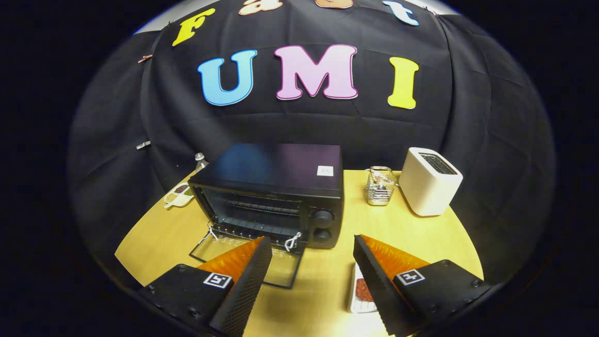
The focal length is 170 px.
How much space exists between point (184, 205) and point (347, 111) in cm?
78.9

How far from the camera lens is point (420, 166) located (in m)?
0.39

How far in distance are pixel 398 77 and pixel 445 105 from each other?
345 millimetres

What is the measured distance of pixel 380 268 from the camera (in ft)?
0.25

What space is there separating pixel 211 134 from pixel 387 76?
0.91m

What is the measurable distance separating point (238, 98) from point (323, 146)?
0.52m

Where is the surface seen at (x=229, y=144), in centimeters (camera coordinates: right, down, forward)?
(-35.3, -13.9, 79.8)

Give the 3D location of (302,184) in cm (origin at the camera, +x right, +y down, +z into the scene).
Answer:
(0.5, 3.1, 28.7)

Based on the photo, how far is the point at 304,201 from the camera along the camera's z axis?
266mm

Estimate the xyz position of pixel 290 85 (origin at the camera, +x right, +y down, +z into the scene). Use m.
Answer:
(-0.046, -0.410, 0.650)

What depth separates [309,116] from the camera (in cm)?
71.4

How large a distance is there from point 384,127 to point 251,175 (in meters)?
0.67

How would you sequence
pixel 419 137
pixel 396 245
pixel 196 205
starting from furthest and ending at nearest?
pixel 419 137 → pixel 196 205 → pixel 396 245

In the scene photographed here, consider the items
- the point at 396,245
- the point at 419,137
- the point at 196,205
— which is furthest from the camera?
the point at 419,137

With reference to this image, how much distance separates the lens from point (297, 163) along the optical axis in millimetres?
361

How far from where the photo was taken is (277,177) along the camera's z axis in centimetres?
31.2

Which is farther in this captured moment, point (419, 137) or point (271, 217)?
point (419, 137)

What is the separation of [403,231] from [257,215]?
390mm

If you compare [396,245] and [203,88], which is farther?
[203,88]

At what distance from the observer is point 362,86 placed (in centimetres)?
61.9

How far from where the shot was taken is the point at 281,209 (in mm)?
415

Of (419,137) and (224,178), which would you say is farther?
(419,137)

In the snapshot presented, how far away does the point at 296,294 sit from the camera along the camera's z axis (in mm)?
236
